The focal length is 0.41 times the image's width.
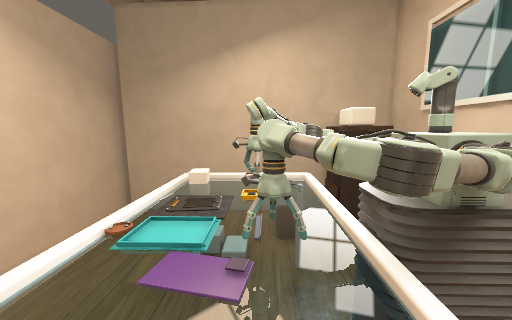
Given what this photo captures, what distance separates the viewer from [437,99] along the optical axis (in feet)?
2.297

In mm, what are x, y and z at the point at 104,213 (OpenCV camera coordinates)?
(-1953, 690, 2825)

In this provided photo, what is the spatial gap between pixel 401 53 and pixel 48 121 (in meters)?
3.851

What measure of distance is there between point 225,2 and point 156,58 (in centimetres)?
111.0

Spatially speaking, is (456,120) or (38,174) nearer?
(456,120)

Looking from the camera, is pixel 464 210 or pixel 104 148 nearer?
pixel 464 210

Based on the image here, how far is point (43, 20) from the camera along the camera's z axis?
2052 mm

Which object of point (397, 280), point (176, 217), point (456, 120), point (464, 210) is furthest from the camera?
point (456, 120)

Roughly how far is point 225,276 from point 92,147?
2.832 metres

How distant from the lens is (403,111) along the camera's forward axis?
2.566 m

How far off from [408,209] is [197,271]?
60.9cm

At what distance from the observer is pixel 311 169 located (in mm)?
2944

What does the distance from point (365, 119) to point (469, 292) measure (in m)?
1.971

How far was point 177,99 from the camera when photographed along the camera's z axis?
2.884 meters

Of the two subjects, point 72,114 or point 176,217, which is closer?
point 176,217

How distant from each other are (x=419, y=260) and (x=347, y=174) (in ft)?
1.544

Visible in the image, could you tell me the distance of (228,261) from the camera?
630 millimetres

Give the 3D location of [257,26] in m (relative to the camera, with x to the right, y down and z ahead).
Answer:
(0.019, -1.656, 2.719)

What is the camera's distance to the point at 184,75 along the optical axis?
283.7 centimetres

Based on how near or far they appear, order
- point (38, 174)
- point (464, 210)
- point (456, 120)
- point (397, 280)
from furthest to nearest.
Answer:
1. point (38, 174)
2. point (456, 120)
3. point (464, 210)
4. point (397, 280)

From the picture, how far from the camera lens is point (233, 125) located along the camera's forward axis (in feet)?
9.523

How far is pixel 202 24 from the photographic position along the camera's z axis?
2.741 meters

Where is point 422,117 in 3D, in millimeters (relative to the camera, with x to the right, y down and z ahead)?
(1715, -438, 2257)
